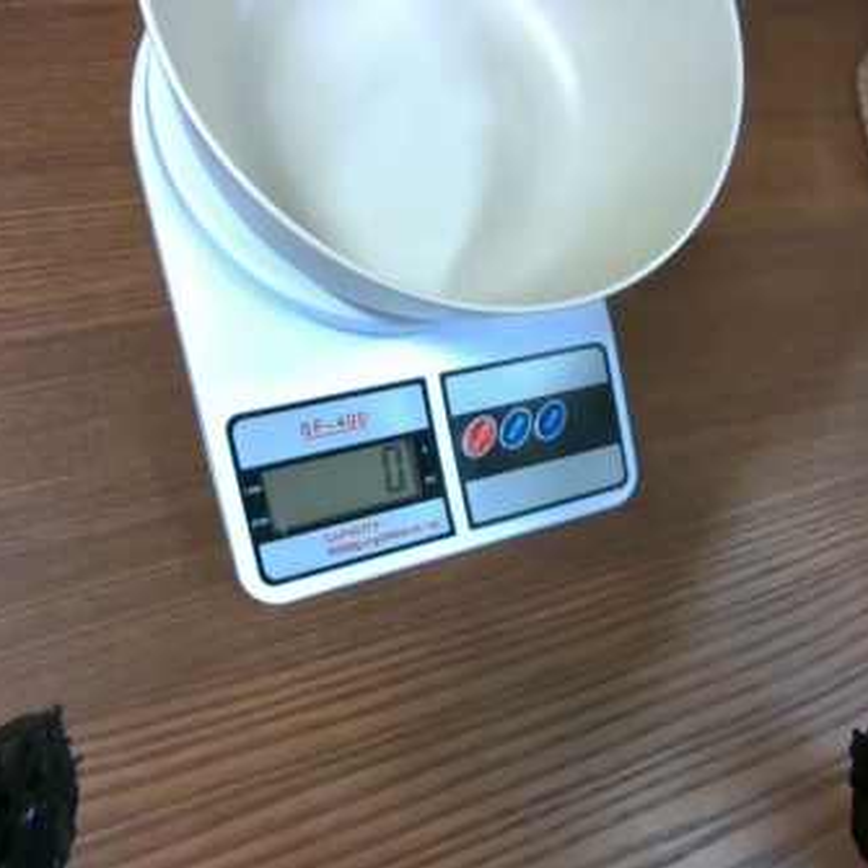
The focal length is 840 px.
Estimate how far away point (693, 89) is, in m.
0.254
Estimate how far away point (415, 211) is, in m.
0.277
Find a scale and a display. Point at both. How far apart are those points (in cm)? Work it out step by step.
Scale: at (415, 439), depth ≈ 28.6 cm
Display: at (345, 483), depth ≈ 27.6 cm
Difference in the image plane ≈ 2.7 cm
Depth difference = 28.6 - 27.6 = 1.0 cm
Total distance = sqrt(difference in the image plane^2 + depth difference^2) = sqrt(2.7^2 + 1.0^2) = 2.9 cm
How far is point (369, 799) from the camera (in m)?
0.288
